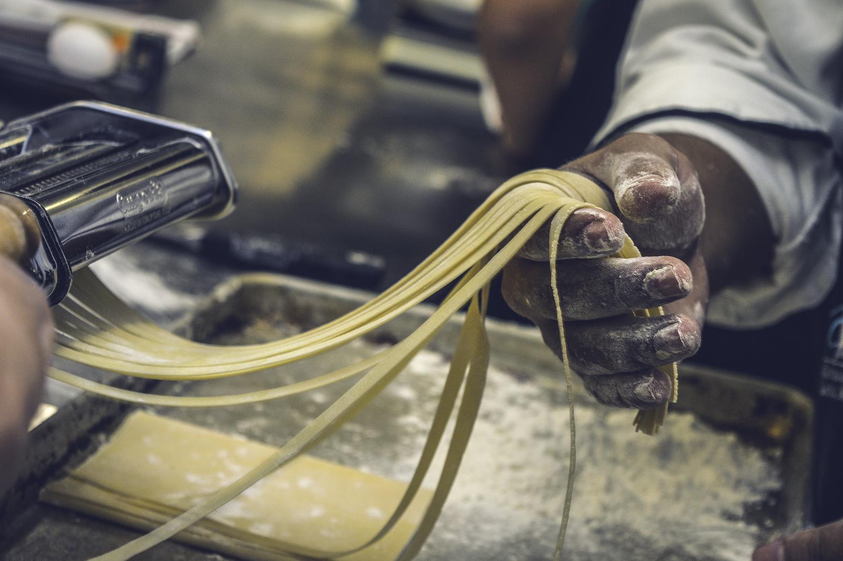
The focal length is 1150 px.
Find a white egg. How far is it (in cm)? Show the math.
Position in the image: (82, 51)
Edge pixels: (49, 38), (119, 65)
Size in pixels = sqrt((119 - 49)**2 + (65 - 38)**2) = 75 px
True size ~ 5.9 cm
Distance from the camera = focal length * true size / size in pixels = 1150 * 5.9 / 75 = 90.5 cm
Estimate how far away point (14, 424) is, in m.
0.314
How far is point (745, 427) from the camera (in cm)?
59.3
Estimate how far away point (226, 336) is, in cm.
59.6
